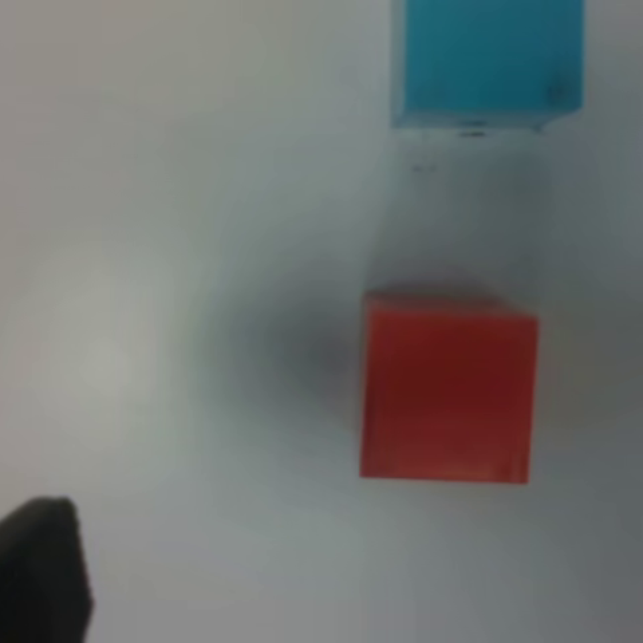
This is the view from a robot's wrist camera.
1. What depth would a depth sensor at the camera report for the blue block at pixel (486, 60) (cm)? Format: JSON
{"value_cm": 17.1}
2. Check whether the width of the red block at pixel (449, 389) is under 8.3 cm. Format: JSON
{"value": true}
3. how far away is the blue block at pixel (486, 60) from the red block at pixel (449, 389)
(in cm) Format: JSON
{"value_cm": 7.0}
